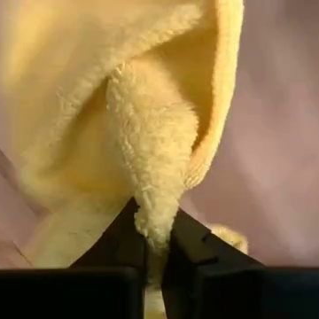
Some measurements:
### Can you tell me which is farther away, point (113,252) or point (310,182)?
Point (310,182) is deeper.

### Tell me which of the yellow towel @ (157,199) and point (309,64) is more distant from the lens.
Point (309,64) is further away.

### How much is the distance from point (309,64) to the yellow towel @ (157,199)?
Roughly 0.144 m.

### Tell me the distance between point (113,252) and point (310,182).
Approximately 0.181 m.

### What's the depth to point (167,134)?
Approximately 0.087 m.

